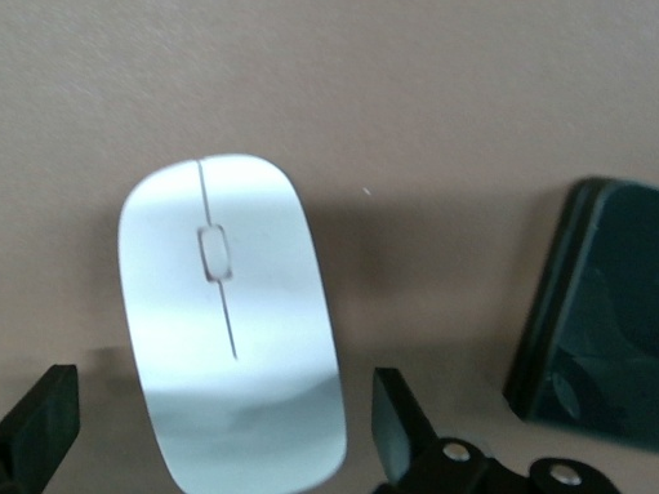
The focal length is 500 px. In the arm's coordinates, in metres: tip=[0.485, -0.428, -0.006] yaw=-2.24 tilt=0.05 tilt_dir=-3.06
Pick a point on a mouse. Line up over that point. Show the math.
Mouse: pixel (230, 315)
Where the gripper would land: (226, 379)
Offset right in the picture ≈ 0.002 m
Offset up in the picture ≈ 0.027 m
Picture right, in the arm's axes = (cos(yaw), sin(yaw)) = (cos(-2.24), sin(-2.24)) = (-0.620, -0.784)
Picture up, in the arm's axes = (-sin(yaw), cos(yaw)) = (0.784, -0.620)
Move = offset right · picture right + offset up · picture up = 0.002 · (-0.620, -0.784) + 0.027 · (0.784, -0.620) = (0.020, -0.018) m
Target = tip + move = (0.485, -0.428) + (0.020, -0.018) = (0.505, -0.446) m
Distance to move = √(0.020² + (-0.018)²) = 0.027 m
Lined up before moving (within 0.02 m)? 0.027 ≥ 0.02, so no
